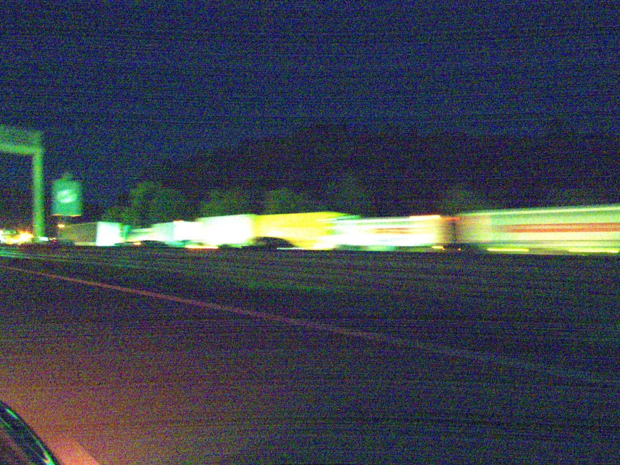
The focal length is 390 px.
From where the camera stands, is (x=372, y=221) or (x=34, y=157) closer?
(x=372, y=221)

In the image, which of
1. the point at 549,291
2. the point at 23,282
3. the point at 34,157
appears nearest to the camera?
the point at 549,291

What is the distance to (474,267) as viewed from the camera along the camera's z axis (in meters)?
6.07

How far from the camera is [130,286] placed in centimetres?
1208

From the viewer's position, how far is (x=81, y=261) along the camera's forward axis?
17773mm

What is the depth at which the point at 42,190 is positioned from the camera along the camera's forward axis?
26.8m

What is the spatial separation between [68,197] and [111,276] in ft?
32.6

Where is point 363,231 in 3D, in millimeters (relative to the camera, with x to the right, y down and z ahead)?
(3006, -32, 21488)

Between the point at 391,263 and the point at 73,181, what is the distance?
2231 centimetres

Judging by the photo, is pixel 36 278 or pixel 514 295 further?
pixel 36 278

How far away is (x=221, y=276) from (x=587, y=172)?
72.9 m

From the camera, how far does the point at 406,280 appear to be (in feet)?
22.6

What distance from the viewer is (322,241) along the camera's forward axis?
2355 cm

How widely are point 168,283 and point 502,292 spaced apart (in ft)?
33.5

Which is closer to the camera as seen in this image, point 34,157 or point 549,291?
point 549,291

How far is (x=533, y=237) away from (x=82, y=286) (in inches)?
662

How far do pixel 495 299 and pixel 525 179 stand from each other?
61432mm

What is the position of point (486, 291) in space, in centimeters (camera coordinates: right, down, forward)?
(279, 91, 602)

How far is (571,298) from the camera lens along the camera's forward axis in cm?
523

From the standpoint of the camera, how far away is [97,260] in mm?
16852

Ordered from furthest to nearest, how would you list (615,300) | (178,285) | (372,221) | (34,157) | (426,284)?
1. (34,157)
2. (372,221)
3. (178,285)
4. (426,284)
5. (615,300)

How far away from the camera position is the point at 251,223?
34.5m

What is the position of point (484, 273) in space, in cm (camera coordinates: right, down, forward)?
(278, 63, 608)
